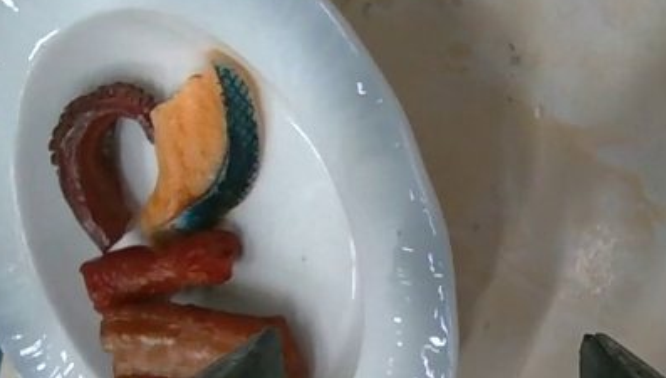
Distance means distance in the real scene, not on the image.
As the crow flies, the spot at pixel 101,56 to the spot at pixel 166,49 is 2.6 centimetres.
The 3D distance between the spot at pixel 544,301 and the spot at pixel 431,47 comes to 7.7 centimetres.
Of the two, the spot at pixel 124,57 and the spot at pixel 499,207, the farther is the spot at pixel 124,57.
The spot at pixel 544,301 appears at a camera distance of 19.6 centimetres.
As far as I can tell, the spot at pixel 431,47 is 19.9 centimetres from the camera.
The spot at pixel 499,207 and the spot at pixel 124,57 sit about 13.1 centimetres from each other.
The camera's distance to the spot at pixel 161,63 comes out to 24.4 centimetres.
